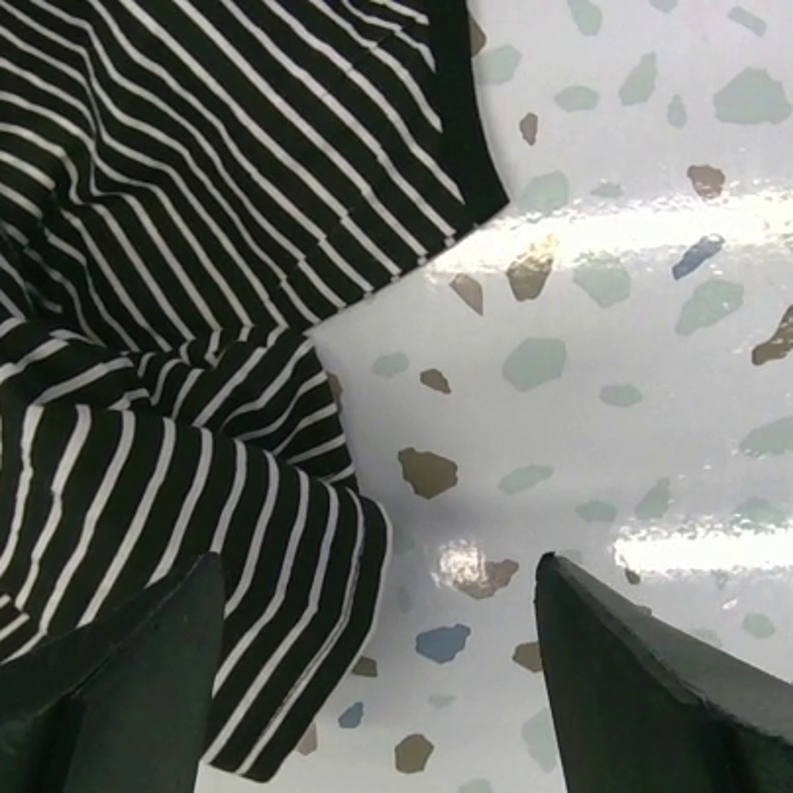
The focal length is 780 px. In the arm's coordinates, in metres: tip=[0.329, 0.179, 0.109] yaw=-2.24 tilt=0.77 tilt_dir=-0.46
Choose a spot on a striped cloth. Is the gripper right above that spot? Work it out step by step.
Striped cloth: pixel (52, 230)
Where the gripper would land: (441, 500)
Offset right in the image ≈ -0.124 m
Offset up in the image ≈ 0.086 m
Image right, in the arm's axes = (cos(yaw), sin(yaw)) = (cos(-2.24), sin(-2.24)) = (-0.620, -0.784)
Image up, in the arm's axes = (-sin(yaw), cos(yaw)) = (0.784, -0.620)
Move = offset right × image right + offset up × image up = -0.124 × (-0.620, -0.784) + 0.086 × (0.784, -0.620) = (0.144, 0.044) m
Target = tip + move = (0.329, 0.179) + (0.144, 0.044) = (0.473, 0.223) m
Distance to move = √(0.144² + 0.044²) = 0.151 m
Lined up (within 0.02 m)? 0.151 ≥ 0.02, so no
